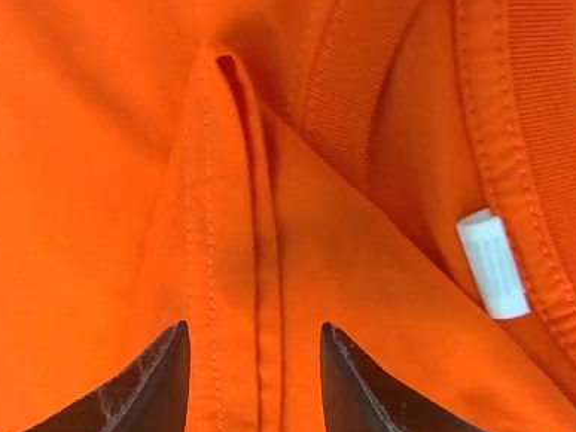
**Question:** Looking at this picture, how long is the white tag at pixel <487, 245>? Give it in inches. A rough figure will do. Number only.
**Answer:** 1

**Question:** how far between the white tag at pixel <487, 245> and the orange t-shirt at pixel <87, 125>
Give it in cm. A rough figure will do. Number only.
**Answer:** 12

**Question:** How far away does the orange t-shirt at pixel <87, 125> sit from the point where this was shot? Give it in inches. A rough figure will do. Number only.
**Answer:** 7

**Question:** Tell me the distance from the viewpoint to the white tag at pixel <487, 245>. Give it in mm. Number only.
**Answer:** 145

